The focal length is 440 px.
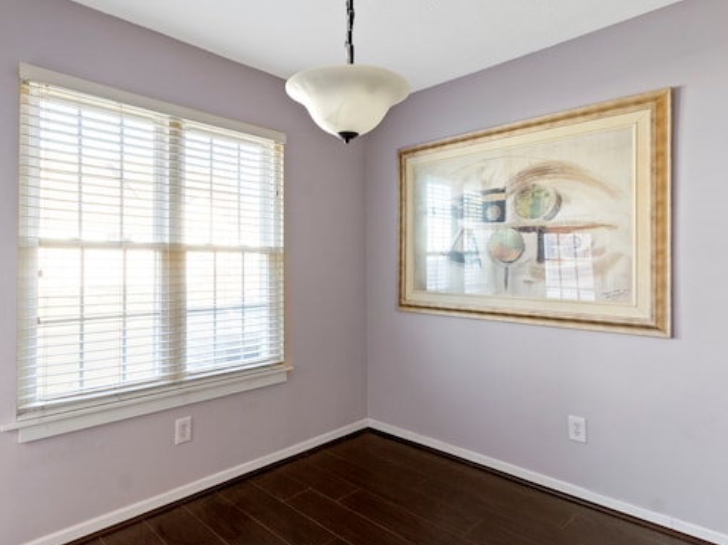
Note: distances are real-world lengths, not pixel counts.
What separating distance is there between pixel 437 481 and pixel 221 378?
141 cm

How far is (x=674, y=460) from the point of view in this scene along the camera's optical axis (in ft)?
7.18

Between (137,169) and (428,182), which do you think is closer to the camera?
(137,169)

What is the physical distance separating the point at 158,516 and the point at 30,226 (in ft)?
5.03

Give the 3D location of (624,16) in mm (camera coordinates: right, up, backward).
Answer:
(1292, 1275, -2242)

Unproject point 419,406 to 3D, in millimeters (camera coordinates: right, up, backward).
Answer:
(392, -951, -3178)

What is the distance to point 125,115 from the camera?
2151mm

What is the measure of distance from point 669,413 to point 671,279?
644 millimetres

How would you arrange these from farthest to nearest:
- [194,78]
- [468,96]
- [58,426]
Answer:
1. [468,96]
2. [194,78]
3. [58,426]

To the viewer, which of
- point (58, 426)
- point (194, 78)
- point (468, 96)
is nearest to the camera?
point (58, 426)

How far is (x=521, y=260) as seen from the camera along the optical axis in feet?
8.71

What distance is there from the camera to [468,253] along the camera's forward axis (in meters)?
2.89

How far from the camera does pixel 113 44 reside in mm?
2110

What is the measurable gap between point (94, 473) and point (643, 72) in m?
3.30

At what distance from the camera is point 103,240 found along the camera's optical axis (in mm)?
2073

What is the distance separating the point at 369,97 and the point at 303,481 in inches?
87.4

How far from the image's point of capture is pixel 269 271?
281cm

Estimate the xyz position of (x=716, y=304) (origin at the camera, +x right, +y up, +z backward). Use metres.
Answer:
(1.59, -0.14, -2.07)

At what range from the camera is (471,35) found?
7.84 feet

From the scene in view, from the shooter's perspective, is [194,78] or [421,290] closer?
[194,78]

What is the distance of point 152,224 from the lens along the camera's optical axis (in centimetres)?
225

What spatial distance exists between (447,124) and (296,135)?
1.02 meters
